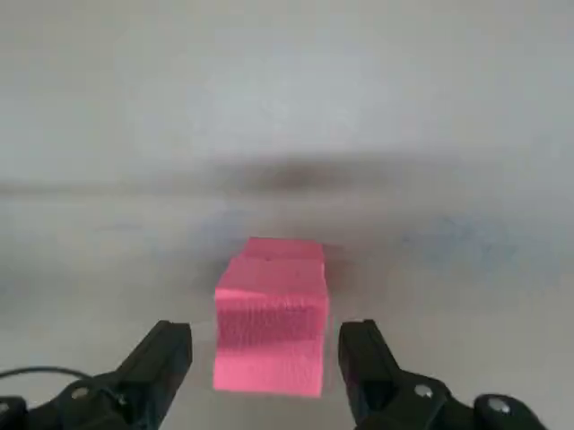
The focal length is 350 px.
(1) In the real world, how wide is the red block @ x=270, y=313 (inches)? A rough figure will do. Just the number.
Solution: 2
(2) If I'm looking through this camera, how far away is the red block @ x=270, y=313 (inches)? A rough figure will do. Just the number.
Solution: 7
